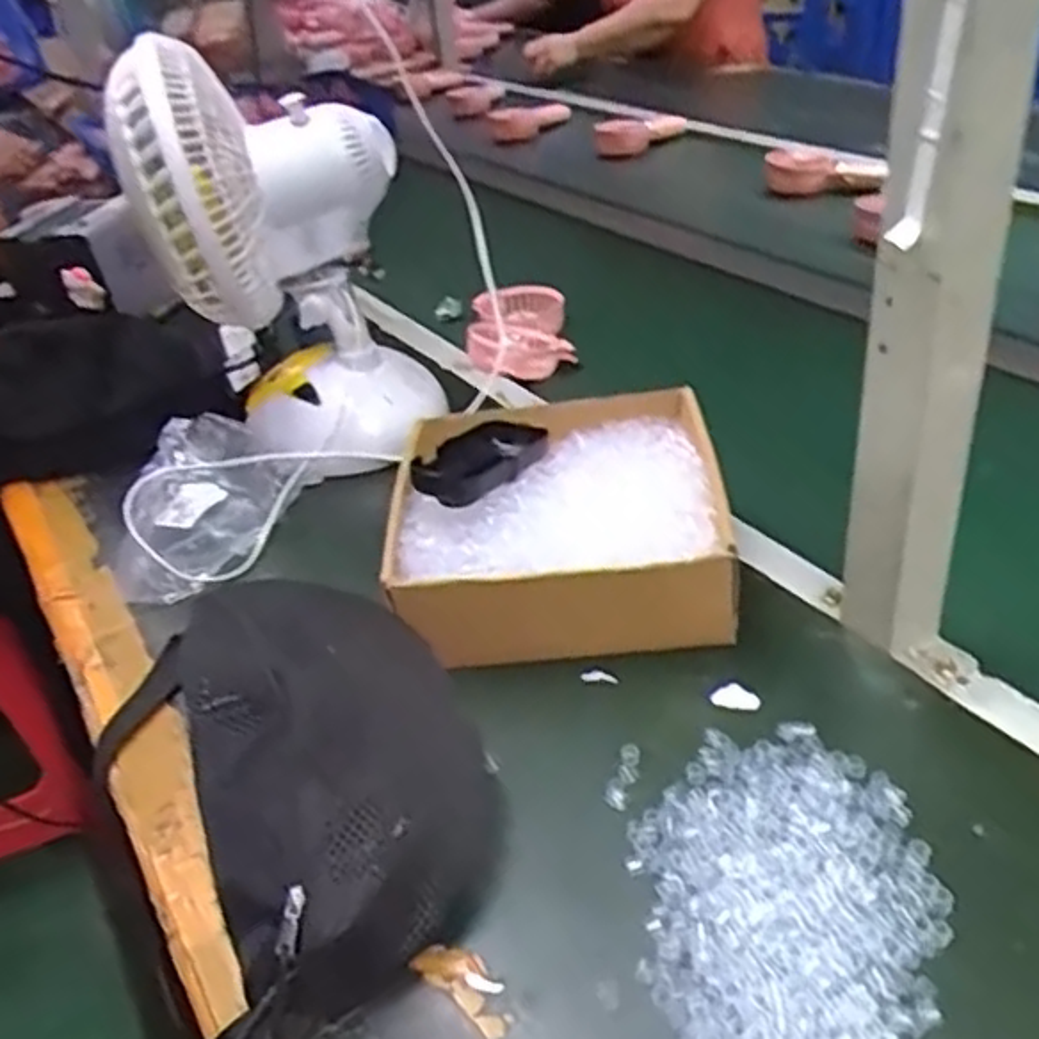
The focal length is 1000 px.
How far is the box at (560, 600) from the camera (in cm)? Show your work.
Edge pixels: (384, 534), (734, 531)
True span ≈ 23.0 cm
Apparent span = sqrt((734 - 384)^2 + (534 - 531)^2) = 350 px
Distance from the camera = focal length * true span / apparent span = 1000 * 23.0 / 350 = 65.7 cm
